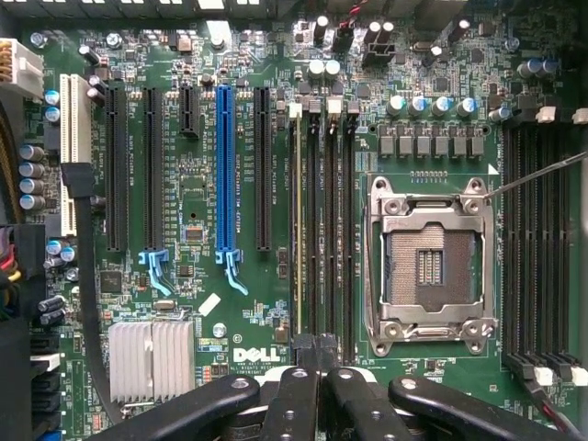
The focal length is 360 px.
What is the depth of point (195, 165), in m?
0.207
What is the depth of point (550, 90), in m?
0.213
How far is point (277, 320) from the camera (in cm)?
20.9
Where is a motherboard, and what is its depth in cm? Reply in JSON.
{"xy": [197, 185], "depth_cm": 20.7}
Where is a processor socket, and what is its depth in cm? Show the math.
Position in the image: (430, 265)
Edge pixels: (427, 195), (430, 340)
Apparent span = sqrt((430 - 427)^2 + (340 - 195)^2) = 145 px
True span ≈ 8.3 cm
Depth = focal length * true span / apparent span = 360 * 8.3 / 145 = 20.6 cm
